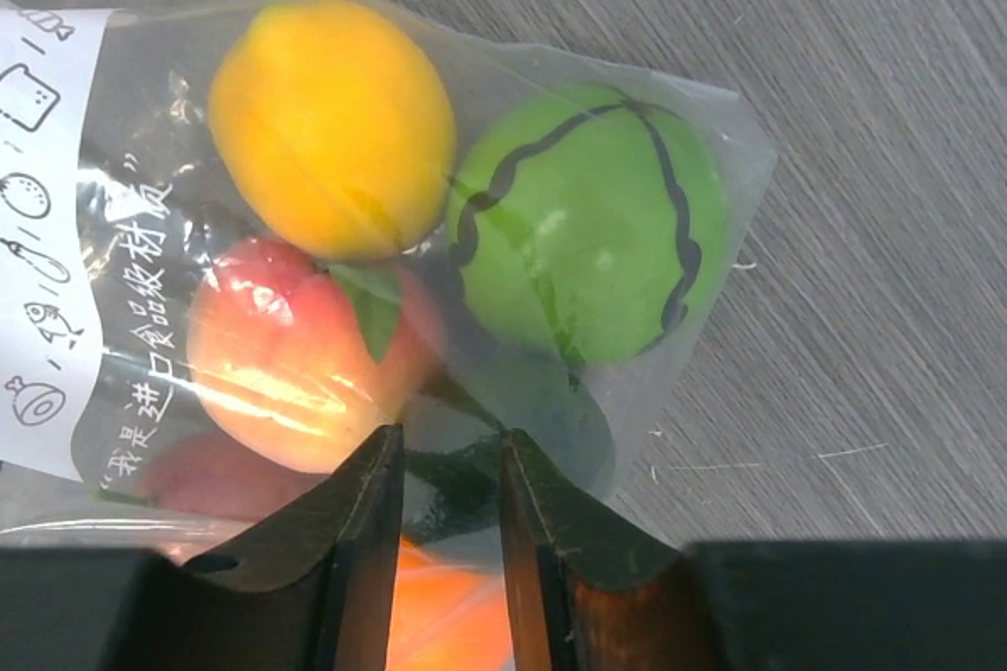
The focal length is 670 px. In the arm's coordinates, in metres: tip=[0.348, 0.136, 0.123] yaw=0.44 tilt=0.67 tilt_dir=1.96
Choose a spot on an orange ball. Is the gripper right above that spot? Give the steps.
Orange ball: at (451, 634)
Going straight down, the gripper lands at: (447, 425)
Offset right in the picture ≈ 0.001 m
Offset up in the picture ≈ -0.077 m
Picture right, in the arm's axes = (cos(yaw), sin(yaw)) = (cos(0.44), sin(0.44)) = (0.905, 0.426)
Picture up, in the arm's axes = (-sin(yaw), cos(yaw)) = (-0.426, 0.905)
Move = offset right · picture right + offset up · picture up = 0.001 · (0.905, 0.426) + (-0.077) · (-0.426, 0.905) = (0.034, -0.069) m
New position = tip + move = (0.348, 0.136) + (0.034, -0.069) = (0.382, 0.067) m
Distance to move = √(0.034² + (-0.069)²) = 0.077 m
Lined up (within 0.02 m)? 0.077 ≥ 0.02, so no
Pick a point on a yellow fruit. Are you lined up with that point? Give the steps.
Yellow fruit: at (329, 108)
Going straight down, the gripper lands at: (447, 425)
Offset right in the picture ≈ -0.027 m
Offset up in the picture ≈ 0.074 m
Picture right, in the arm's axes = (cos(yaw), sin(yaw)) = (cos(0.44), sin(0.44)) = (0.905, 0.426)
Picture up, in the arm's axes = (-sin(yaw), cos(yaw)) = (-0.426, 0.905)
Move = offset right · picture right + offset up · picture up = -0.027 · (0.905, 0.426) + 0.074 · (-0.426, 0.905) = (-0.056, 0.055) m
New position = tip + move = (0.348, 0.136) + (-0.056, 0.055) = (0.292, 0.191) m
Distance to move = √((-0.056)² + 0.055²) = 0.078 m
Lined up (within 0.02 m)? 0.078 ≥ 0.02, so no
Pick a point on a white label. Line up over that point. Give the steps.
White label: at (16, 334)
Going straight down, the gripper lands at: (447, 425)
Offset right in the picture ≈ -0.087 m
Offset up in the picture ≈ 0.026 m
Picture right, in the arm's axes = (cos(yaw), sin(yaw)) = (cos(0.44), sin(0.44)) = (0.905, 0.426)
Picture up, in the arm's axes = (-sin(yaw), cos(yaw)) = (-0.426, 0.905)
Move = offset right · picture right + offset up · picture up = -0.087 · (0.905, 0.426) + 0.026 · (-0.426, 0.905) = (-0.090, -0.014) m
New position = tip + move = (0.348, 0.136) + (-0.090, -0.014) = (0.258, 0.122) m
Distance to move = √((-0.090)² + (-0.014)²) = 0.091 m
Lined up before the move (within 0.02 m)? 0.091 ≥ 0.02, so no
